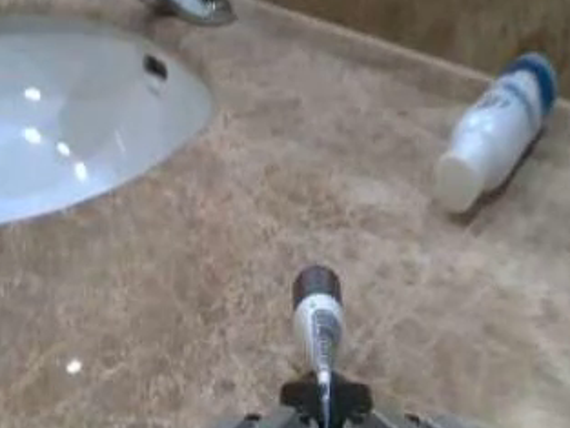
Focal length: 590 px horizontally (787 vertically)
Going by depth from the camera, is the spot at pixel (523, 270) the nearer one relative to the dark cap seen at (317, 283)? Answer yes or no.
no
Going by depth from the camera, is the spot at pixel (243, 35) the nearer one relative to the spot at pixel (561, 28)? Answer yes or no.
no
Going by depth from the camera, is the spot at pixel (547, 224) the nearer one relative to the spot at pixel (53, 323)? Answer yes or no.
no
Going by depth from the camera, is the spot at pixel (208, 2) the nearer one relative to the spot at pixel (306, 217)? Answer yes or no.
no
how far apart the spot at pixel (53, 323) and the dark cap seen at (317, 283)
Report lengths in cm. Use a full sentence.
The real-world distance between the spot at pixel (53, 323) and the dark cap seen at (317, 283) is approximately 13.0 cm.
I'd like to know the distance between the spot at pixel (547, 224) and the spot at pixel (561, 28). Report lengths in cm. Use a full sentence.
The 3D distance between the spot at pixel (547, 224) and the spot at pixel (561, 28) comes to 16.4 cm.
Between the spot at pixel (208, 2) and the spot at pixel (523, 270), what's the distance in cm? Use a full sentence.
The segment joining the spot at pixel (208, 2) and the spot at pixel (523, 270) has a length of 42.6 cm.
